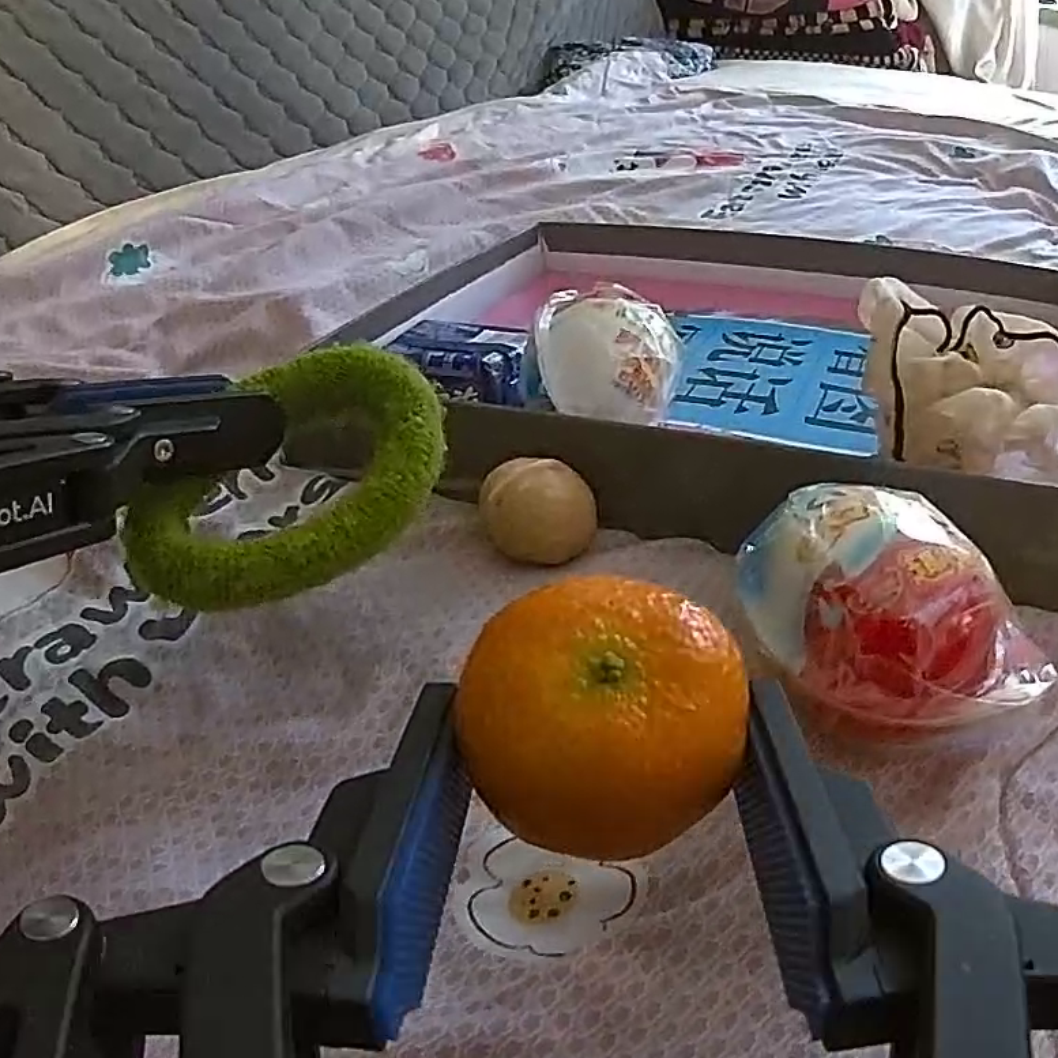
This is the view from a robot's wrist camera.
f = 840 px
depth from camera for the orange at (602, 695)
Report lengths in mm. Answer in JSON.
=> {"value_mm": 98}
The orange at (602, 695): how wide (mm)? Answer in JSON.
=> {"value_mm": 36}
